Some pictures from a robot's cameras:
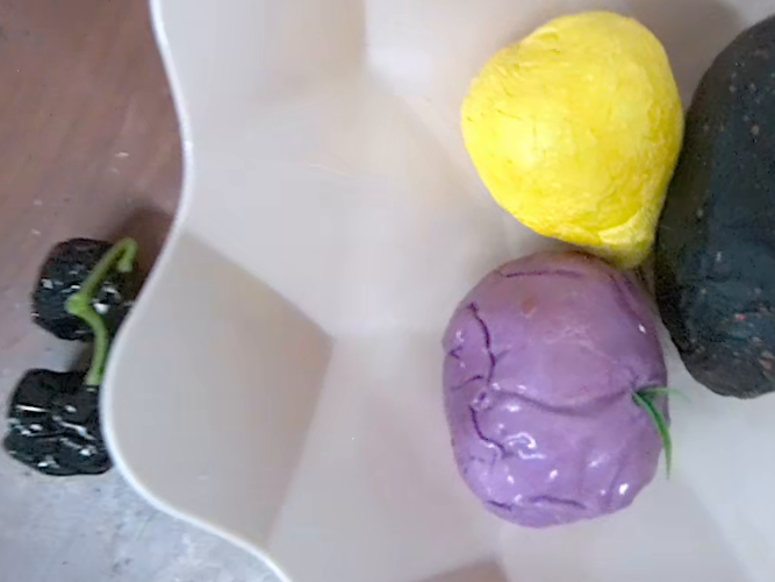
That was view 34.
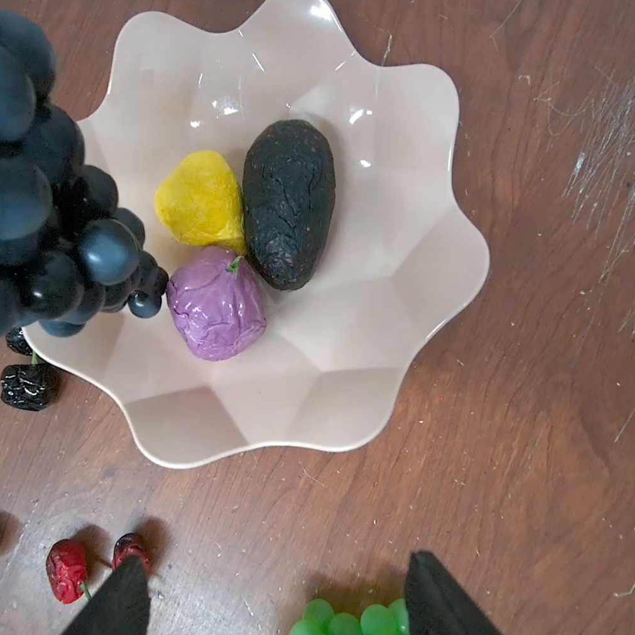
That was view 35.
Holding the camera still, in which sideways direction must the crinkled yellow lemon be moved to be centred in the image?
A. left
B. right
B
